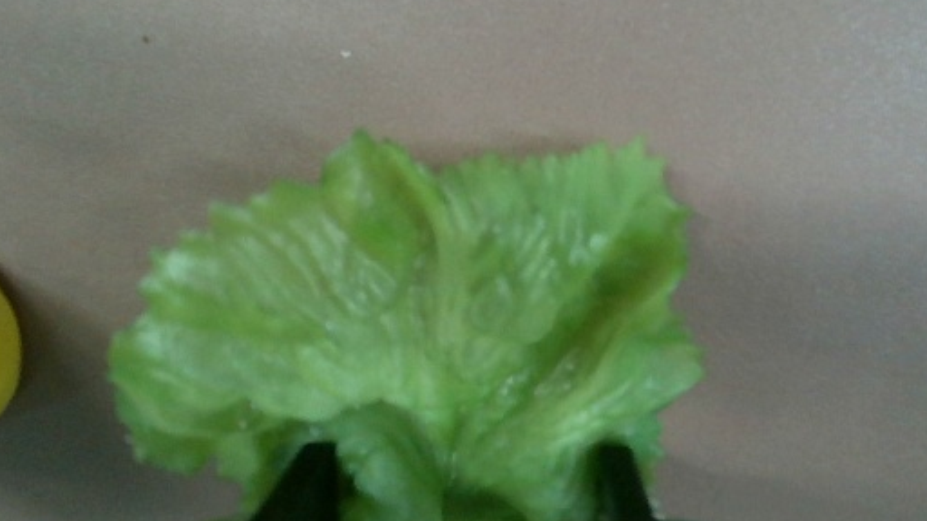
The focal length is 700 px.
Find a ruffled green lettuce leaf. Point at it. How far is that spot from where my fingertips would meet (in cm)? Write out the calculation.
Where the fingertips would meet: at (470, 480), depth ~ 16.4 cm
Ruffled green lettuce leaf: at (424, 333), depth ~ 12.5 cm
Ahead = object depth - fingertip depth = 12.5 - 16.4 = -3.9 cm
Right of the fingertips ~ -0.6 cm
Down from the fingertips ~ -4.0 cm
Total distance = sqrt(ahead**2 + right**2 + down**2) = sqrt((-3.9)**2 + (-0.6)**2 + (-4.0)**2) = 5.6 cm
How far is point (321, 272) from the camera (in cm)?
12.3
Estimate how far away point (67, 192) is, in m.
0.14
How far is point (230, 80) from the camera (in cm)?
13.7
